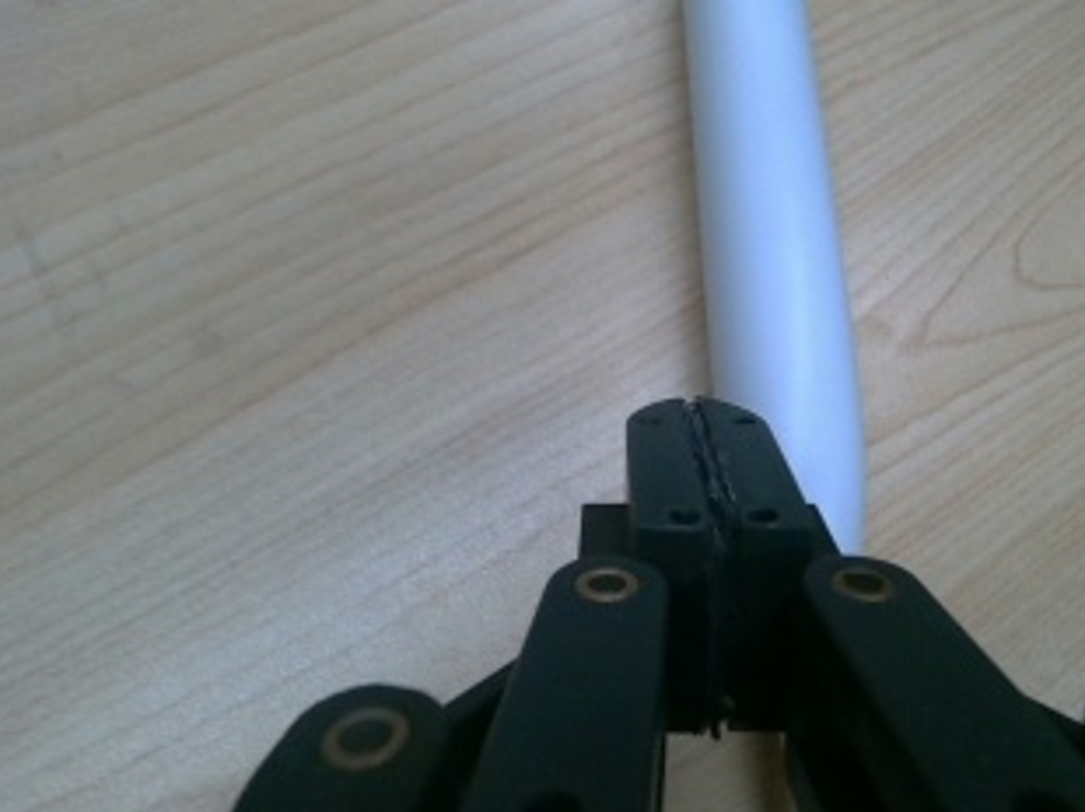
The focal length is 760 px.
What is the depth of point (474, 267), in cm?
14.7
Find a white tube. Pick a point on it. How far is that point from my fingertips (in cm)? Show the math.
Where the fingertips would meet: pixel (678, 463), depth ≈ 11.2 cm
White tube: pixel (764, 197), depth ≈ 13.9 cm
Forward = object depth - fingertip depth = 13.9 - 11.2 = 2.7 cm
Right of the fingertips ≈ 1.8 cm
Down from the fingertips ≈ -4.7 cm
Straight-line distance = sqrt(forward^2 + right^2 + down^2) = sqrt(2.7^2 + 1.8^2 + (-4.7)^2) = 5.7 cm
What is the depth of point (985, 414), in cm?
14.3
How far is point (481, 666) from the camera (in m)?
0.121
